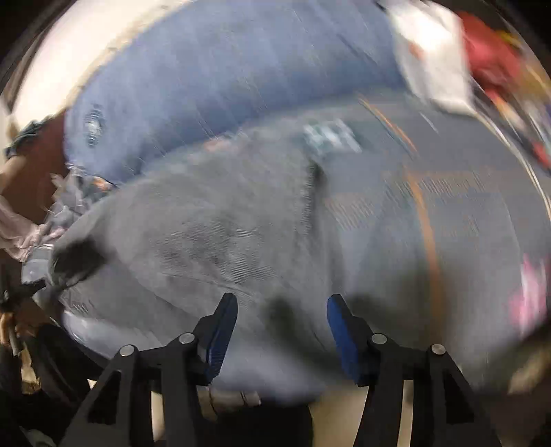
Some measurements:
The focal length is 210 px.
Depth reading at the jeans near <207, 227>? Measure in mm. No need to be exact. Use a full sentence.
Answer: The z-distance from the camera to the jeans near <207, 227> is 194 mm.
